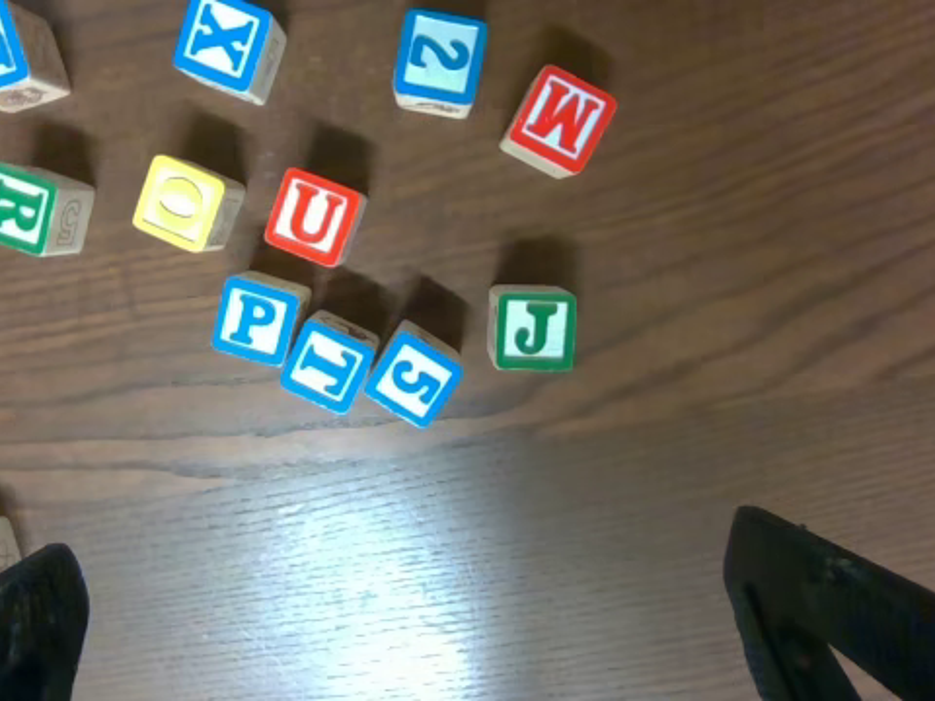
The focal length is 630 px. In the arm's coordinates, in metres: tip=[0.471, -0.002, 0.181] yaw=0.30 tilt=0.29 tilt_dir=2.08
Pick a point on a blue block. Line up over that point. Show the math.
Blue block: pixel (417, 372)
Spot straight below the gripper: (410, 378)
Offset right in the image ≈ 0.004 m
Offset up in the image ≈ 0.002 m
Image right, in the arm's axes = (cos(yaw), sin(yaw)) = (cos(0.30), sin(0.30)) = (0.955, 0.296)
Image up, in the arm's axes = (-sin(yaw), cos(yaw)) = (-0.296, 0.955)
Move = offset right × image right + offset up × image up = 0.004 × (0.955, 0.296) + 0.002 × (-0.296, 0.955) = (0.003, 0.003) m
Target = tip + move = (0.471, -0.002) + (0.003, 0.003) = (0.474, 0.001) m
Length of the move = √(0.003² + 0.003²) = 0.004 m
Lined up before moving (within 0.02 m)? 0.004 < 0.02, so yes
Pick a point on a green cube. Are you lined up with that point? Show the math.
Green cube: pixel (530, 308)
Spot straight below the gripper: (410, 378)
Offset right in the image ≈ 0.047 m
Offset up in the image ≈ 0.029 m
Image right, in the arm's axes = (cos(yaw), sin(yaw)) = (cos(0.30), sin(0.30)) = (0.955, 0.296)
Image up, in the arm's axes = (-sin(yaw), cos(yaw)) = (-0.296, 0.955)
Move = offset right × image right + offset up × image up = 0.047 × (0.955, 0.296) + 0.029 × (-0.296, 0.955) = (0.036, 0.042) m
Target = tip + move = (0.471, -0.002) + (0.036, 0.042) = (0.507, 0.040) m
Length of the move = √(0.036² + 0.042²) = 0.055 m
Lined up (within 0.02 m)? 0.055 ≥ 0.02, so no
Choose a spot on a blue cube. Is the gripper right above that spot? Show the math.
Blue cube: pixel (439, 67)
Spot straight below the gripper: (410, 378)
Offset right in the image ≈ 0.010 m
Offset up in the image ≈ 0.115 m
Image right, in the arm's axes = (cos(yaw), sin(yaw)) = (cos(0.30), sin(0.30)) = (0.955, 0.296)
Image up, in the arm's axes = (-sin(yaw), cos(yaw)) = (-0.296, 0.955)
Move = offset right × image right + offset up × image up = 0.010 × (0.955, 0.296) + 0.115 × (-0.296, 0.955) = (-0.024, 0.113) m
Target = tip + move = (0.471, -0.002) + (-0.024, 0.113) = (0.447, 0.111) m
Length of the move = √((-0.024)² + 0.113²) = 0.116 m
Lined up (within 0.02 m)? 0.116 ≥ 0.02, so no
